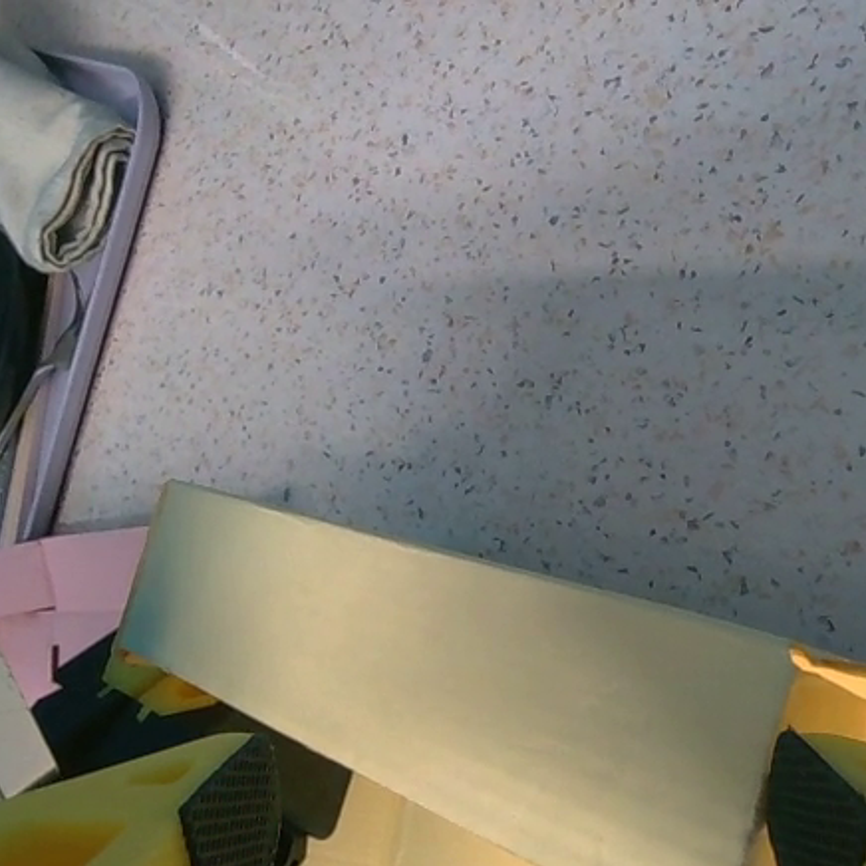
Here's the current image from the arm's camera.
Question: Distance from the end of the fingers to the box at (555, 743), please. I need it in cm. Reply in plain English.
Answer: The box at (555, 743) is 1.9 centimeters away.

